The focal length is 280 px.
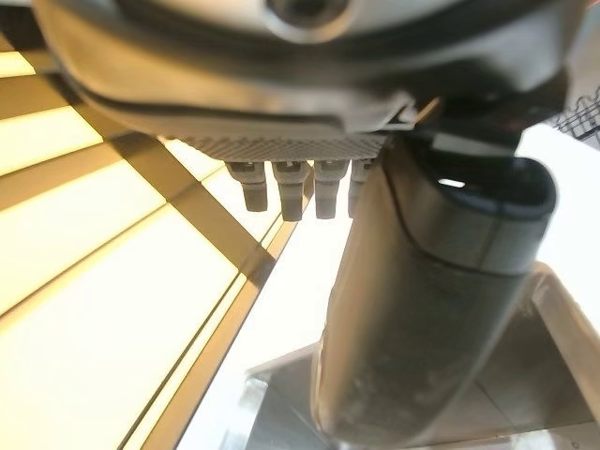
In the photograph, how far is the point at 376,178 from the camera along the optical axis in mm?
67

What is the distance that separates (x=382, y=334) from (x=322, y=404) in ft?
0.157

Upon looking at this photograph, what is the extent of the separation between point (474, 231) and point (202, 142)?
0.221 feet

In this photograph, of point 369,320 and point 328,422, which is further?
point 328,422

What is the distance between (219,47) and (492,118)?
0.164 ft

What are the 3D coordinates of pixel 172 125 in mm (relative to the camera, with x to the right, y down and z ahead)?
(-29, -24, 60)

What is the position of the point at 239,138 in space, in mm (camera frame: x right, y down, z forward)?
(-18, -24, 69)

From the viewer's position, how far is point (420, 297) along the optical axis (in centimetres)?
6.2

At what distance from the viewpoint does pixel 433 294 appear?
2.37 inches

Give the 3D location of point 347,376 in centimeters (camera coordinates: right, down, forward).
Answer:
(1.0, 4.2, 8.6)

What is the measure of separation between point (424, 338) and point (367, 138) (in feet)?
0.160

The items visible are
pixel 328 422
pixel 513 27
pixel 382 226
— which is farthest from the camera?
pixel 328 422

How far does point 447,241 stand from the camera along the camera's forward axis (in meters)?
0.054

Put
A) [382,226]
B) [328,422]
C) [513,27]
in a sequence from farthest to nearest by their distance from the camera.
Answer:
[328,422]
[382,226]
[513,27]

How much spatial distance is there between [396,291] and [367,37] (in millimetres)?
49

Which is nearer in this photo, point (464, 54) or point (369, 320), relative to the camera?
point (464, 54)

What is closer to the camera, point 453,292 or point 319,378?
point 453,292

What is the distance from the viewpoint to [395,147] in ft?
0.202

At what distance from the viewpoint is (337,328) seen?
0.280 ft

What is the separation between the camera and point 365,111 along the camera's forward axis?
5.4 cm

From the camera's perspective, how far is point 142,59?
46 mm

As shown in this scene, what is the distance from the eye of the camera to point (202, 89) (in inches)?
2.03
